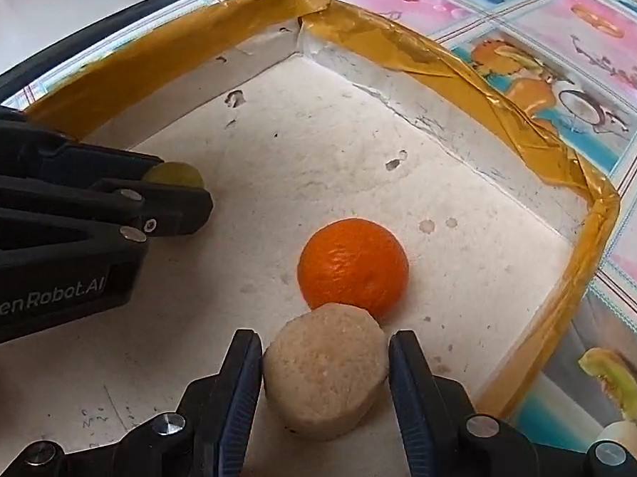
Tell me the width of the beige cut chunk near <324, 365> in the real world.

32 mm

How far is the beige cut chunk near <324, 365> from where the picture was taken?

110 mm

